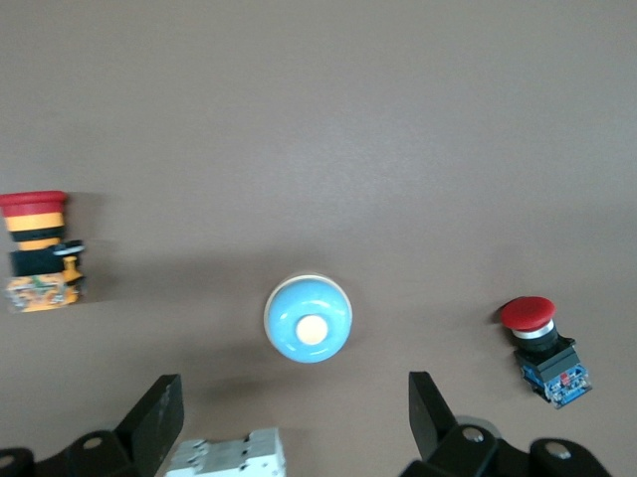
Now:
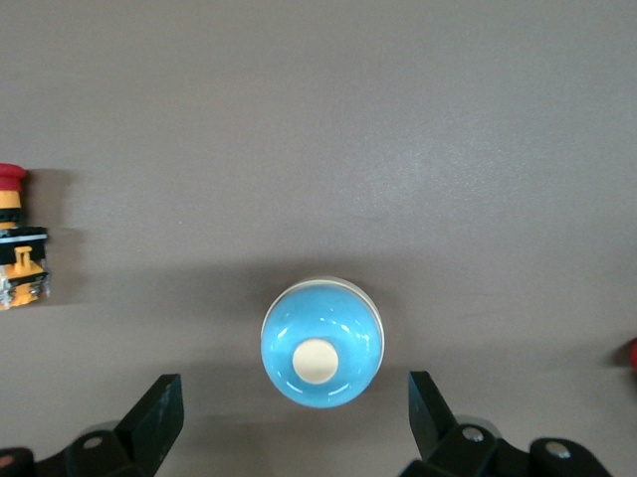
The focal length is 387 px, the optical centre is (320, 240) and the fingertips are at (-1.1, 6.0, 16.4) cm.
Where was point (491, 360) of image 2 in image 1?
[419, 324]
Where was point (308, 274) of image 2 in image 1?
[295, 271]
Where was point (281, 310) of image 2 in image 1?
[281, 298]
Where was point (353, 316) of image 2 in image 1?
[333, 299]
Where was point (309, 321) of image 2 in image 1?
[304, 304]
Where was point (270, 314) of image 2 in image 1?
[272, 301]
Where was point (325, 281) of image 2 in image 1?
[311, 276]
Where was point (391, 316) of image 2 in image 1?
[355, 297]
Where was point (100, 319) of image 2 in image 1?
[130, 311]
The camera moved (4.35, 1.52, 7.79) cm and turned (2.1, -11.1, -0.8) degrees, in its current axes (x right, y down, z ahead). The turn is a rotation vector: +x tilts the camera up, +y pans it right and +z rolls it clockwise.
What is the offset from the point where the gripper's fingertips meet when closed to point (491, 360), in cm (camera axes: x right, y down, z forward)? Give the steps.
Same point in image 1: (419, 324)
Lens distortion: small
Corrected for the turn = (419, 324) rotated by (-2.1, 11.1, 0.8) degrees = (504, 348)
Shift in x = 504 - 491 = 13 px
Pixels from centre = 504 - 320 = 184 px
Depth = (focal length * move right - pixels from centre * move ahead) / shift = (387 * 4.35 - 184 * 7.79) / 13 = (1683.45 - 1433.36) / 13 = 250.09 / 13 = 19.2 cm
Right of the camera = (x - centre x) * depth / focal length = (491 - 320) * 19.2 / 387 = 8.5 cm
Down from the camera = (y - centre y) * depth / focal length = (360 - 240) * 19.2 / 387 = 6.0 cm
From the fingertips = (right, down, depth) - fingertips = (8.5, 6.0, 19.2) - (-1.1, 6.0, 16.4) = (9.6, 0.0, 2.8) cm
If I closed now, would that point be between the fingertips? no
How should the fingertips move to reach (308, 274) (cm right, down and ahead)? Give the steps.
Same point in image 1: (295, 271)
Lens distortion: small
Corrected for the turn = (295, 271) rotated by (-2.1, 11.1, 0.8) degrees = (370, 286)
Shift in x = 370 - 308 = 62 px
Pixels from centre = 370 - 320 = 50 px
Depth = (focal length * move right - pixels from centre * move ahead) / shift = (387 * 4.35 - 50 * 7.79) / 62 = (1683.45 - 389.5) / 62 = 1293.95 / 62 = 20.9 cm
Right of the camera = (x - centre x) * depth / focal length = (308 - 320) * 20.9 / 387 = -0.6 cm
Down from the camera = (y - centre y) * depth / focal length = (274 - 240) * 20.9 / 387 = 1.8 cm
From the fingertips = (right, down, depth) - fingertips = (-0.6, 1.8, 20.9) - (-1.1, 6.0, 16.4) = (0.5, -4.2, 4.5) cm
If I closed now, would that point be between the fingertips? no
